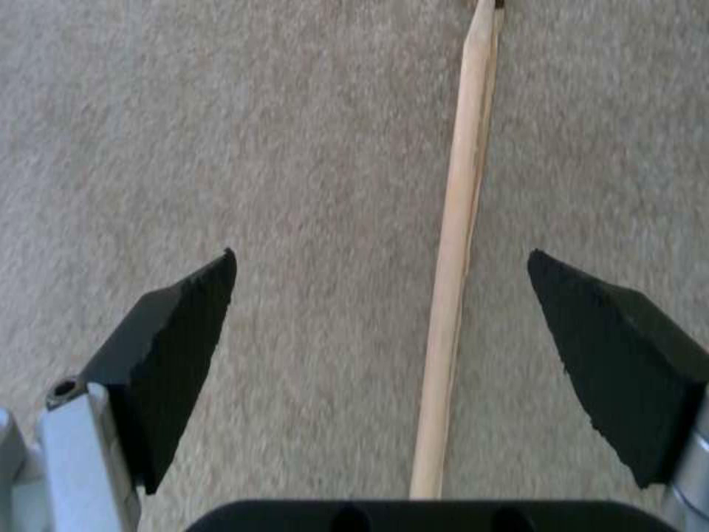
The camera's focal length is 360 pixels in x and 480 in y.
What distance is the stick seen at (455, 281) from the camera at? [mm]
197 millimetres
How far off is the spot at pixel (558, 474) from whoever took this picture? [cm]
18.4 centimetres
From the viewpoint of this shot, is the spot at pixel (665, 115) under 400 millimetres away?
yes
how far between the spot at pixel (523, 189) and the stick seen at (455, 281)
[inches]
2.0 inches
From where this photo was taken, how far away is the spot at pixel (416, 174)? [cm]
21.0 centimetres
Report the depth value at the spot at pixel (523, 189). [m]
0.193 metres
